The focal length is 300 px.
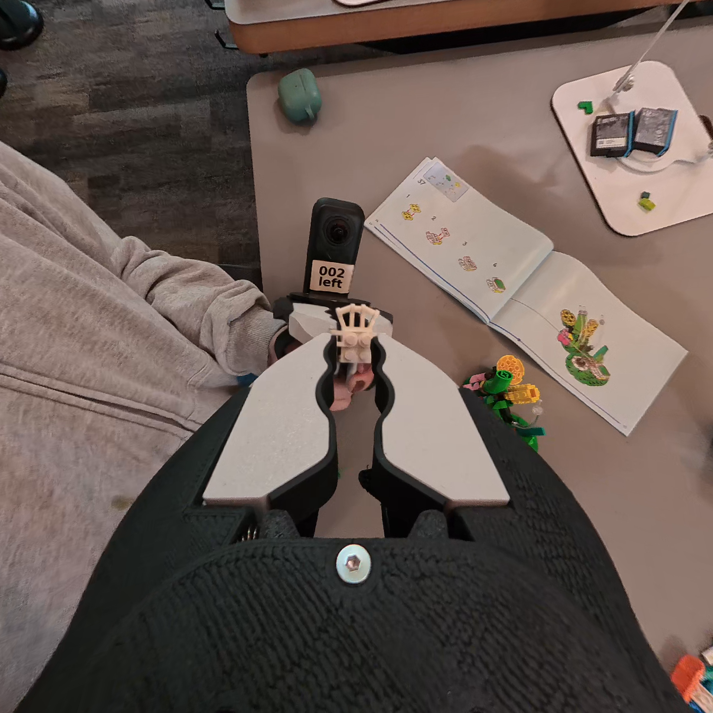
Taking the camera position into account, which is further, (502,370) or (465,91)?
(465,91)

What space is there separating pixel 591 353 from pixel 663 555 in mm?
220

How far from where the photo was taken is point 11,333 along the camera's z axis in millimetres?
173

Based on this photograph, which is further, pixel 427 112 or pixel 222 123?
pixel 222 123

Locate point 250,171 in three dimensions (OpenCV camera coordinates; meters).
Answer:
(-0.417, -0.726, 1.172)

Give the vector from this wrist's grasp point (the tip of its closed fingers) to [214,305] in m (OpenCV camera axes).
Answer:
(-0.139, -0.042, 0.150)

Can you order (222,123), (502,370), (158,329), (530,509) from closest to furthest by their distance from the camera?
(530,509)
(158,329)
(502,370)
(222,123)

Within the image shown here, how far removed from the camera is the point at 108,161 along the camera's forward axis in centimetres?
119.4

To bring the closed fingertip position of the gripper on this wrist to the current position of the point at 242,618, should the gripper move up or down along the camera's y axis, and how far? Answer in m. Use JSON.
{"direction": "down", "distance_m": 0.046}

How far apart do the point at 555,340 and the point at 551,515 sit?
1.128 ft

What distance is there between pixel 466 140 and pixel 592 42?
234 mm

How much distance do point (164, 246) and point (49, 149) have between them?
26.38 inches

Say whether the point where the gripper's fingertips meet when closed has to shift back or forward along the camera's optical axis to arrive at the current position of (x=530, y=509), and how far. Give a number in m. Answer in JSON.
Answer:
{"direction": "back", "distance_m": 0.083}

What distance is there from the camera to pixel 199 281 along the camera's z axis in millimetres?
323

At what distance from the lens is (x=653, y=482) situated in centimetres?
32.4

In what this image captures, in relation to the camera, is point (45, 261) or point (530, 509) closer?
point (530, 509)

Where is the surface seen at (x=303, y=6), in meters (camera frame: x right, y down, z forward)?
(-0.064, -0.427, 0.364)

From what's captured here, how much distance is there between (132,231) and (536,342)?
1.40 m

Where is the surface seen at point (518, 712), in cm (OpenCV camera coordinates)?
(2.0, 4.3, 3.6)

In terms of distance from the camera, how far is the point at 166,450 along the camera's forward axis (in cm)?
24.0

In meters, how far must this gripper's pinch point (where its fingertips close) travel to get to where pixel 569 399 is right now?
0.32

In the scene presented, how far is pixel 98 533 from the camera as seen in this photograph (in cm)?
20.0

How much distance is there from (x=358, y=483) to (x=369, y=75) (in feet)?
1.73

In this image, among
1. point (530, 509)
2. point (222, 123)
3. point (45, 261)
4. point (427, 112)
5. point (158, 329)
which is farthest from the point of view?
point (222, 123)

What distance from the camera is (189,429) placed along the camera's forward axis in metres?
0.26

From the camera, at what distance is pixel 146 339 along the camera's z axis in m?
0.24

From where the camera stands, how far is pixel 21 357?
175mm
